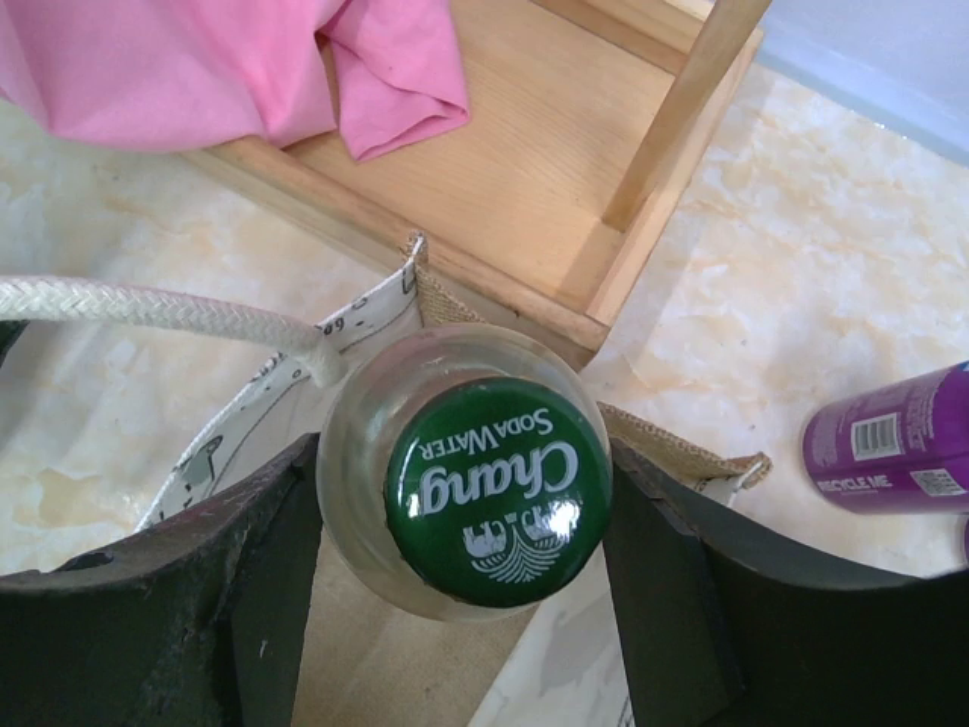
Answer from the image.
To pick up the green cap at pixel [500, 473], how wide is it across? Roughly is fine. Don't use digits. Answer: Four centimetres.
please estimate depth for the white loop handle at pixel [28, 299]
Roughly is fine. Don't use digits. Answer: Thirteen centimetres.
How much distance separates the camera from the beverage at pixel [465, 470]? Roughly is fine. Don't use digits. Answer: Nine centimetres.
